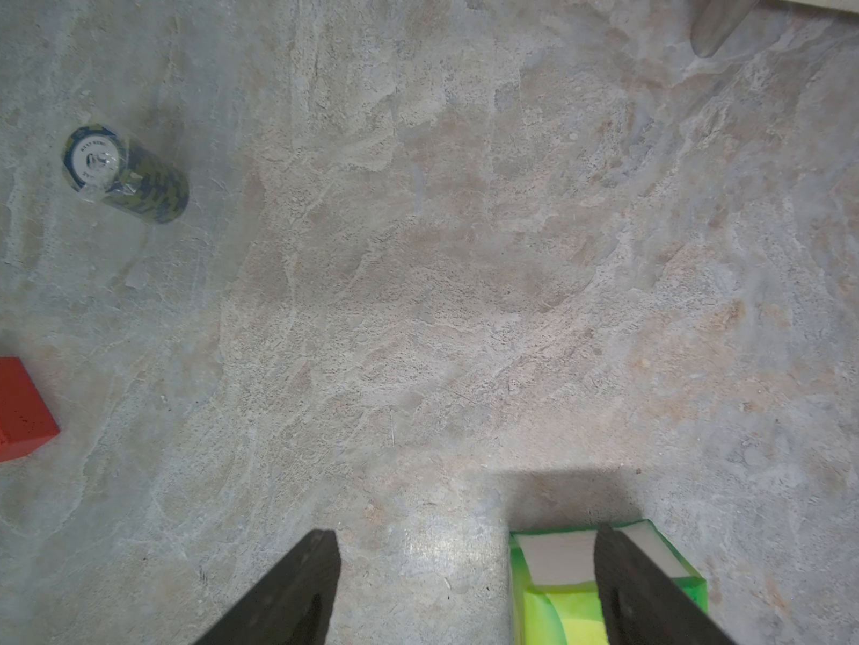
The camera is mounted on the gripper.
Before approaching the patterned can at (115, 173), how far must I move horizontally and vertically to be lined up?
197 mm left and 74 mm up.
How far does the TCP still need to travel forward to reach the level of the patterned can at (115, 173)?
About 155 mm.
